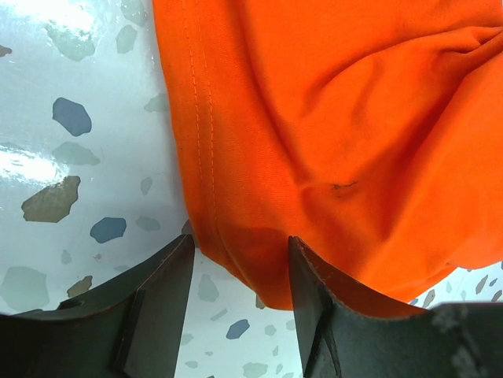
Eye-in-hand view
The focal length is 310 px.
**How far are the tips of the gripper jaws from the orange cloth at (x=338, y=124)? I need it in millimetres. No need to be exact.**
75 millimetres

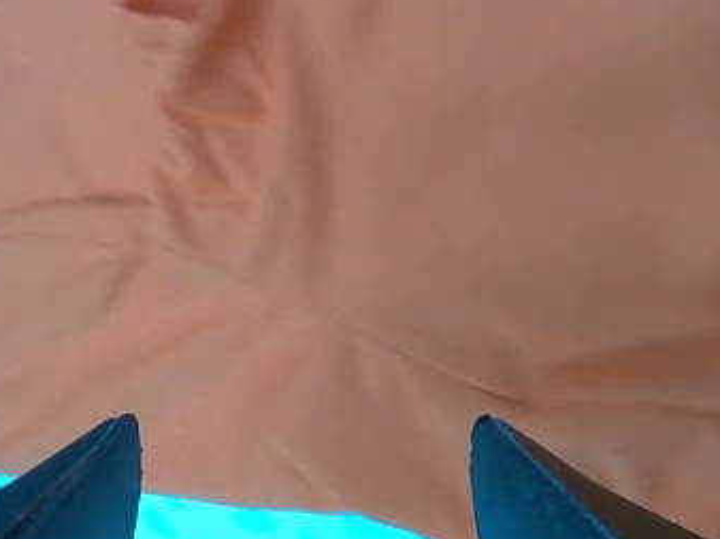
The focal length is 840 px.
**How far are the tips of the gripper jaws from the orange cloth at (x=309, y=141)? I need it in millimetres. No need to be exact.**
126 millimetres

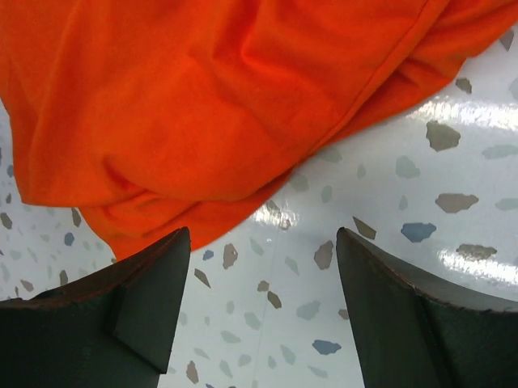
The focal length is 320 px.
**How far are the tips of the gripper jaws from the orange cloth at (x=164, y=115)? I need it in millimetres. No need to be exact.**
113 millimetres

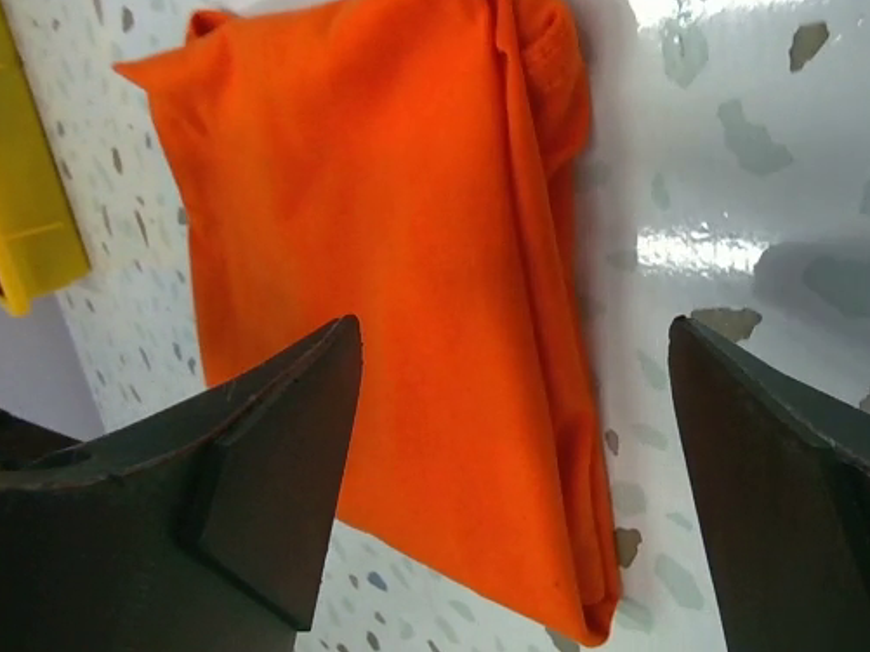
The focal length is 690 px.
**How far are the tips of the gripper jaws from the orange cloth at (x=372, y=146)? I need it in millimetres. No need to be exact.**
80 millimetres

